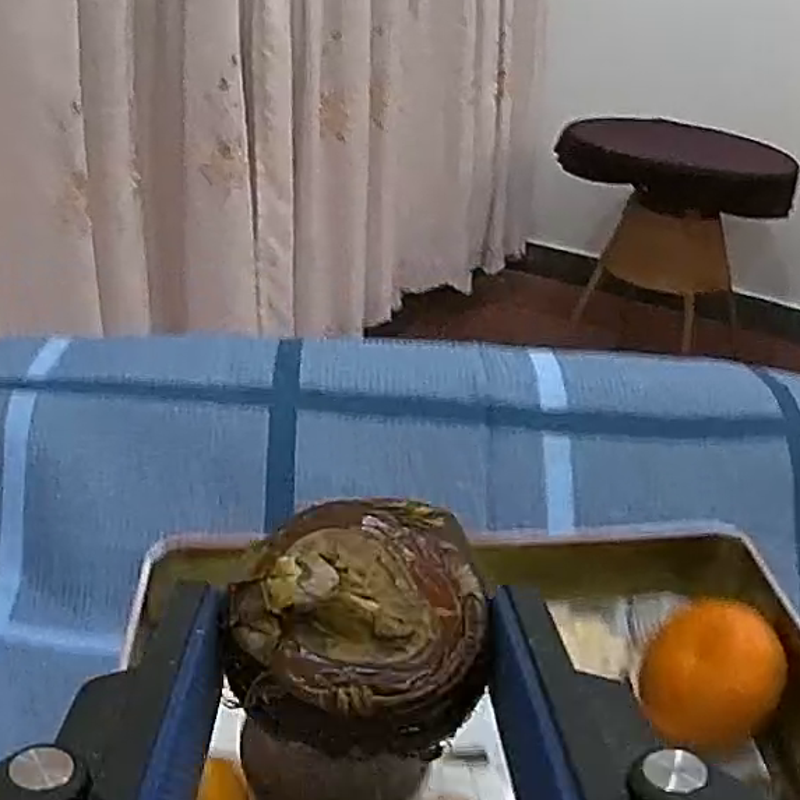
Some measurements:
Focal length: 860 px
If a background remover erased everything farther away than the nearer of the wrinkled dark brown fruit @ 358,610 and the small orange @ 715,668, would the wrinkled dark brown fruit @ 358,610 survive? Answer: Yes.
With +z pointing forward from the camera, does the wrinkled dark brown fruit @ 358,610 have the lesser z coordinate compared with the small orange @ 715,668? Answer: Yes.
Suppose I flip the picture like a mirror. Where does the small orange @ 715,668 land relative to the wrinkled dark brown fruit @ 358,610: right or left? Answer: Left.
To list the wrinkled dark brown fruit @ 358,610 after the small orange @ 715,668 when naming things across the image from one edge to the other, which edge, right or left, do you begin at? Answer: Right.
